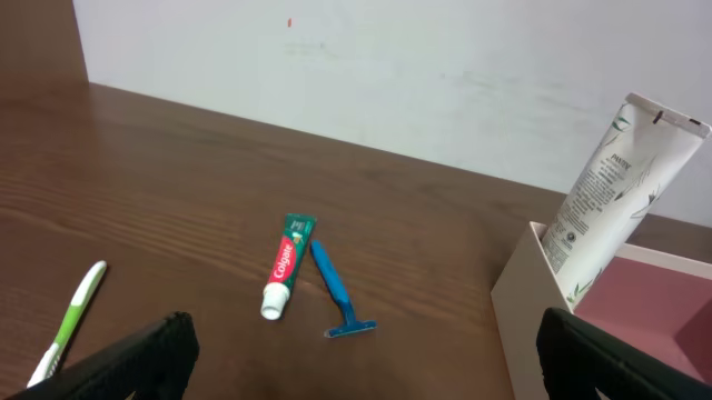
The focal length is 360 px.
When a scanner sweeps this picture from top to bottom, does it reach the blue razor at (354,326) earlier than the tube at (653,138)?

no

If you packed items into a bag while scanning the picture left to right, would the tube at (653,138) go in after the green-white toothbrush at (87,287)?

yes

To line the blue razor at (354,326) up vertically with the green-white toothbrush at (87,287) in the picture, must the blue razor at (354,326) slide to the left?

yes

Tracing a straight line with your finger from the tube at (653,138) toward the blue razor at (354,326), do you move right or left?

left

